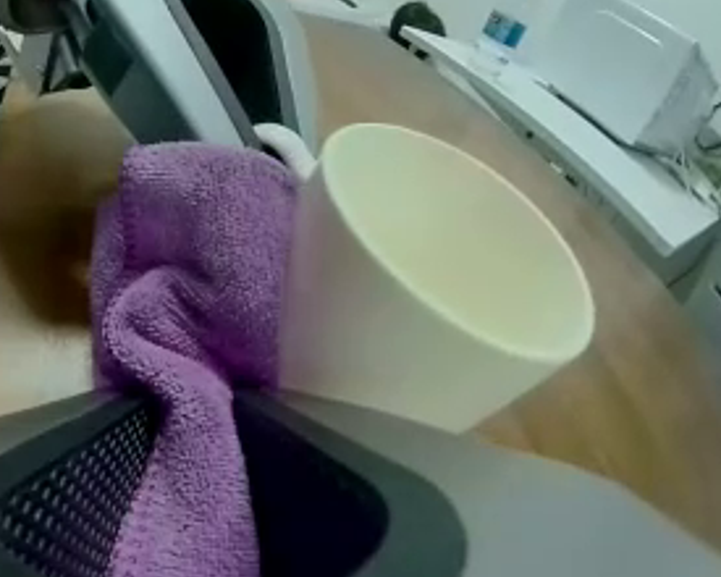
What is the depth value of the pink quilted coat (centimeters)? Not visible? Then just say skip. skip
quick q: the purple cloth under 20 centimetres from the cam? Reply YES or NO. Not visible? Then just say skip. YES
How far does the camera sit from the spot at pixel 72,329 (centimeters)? 11.9 centimetres
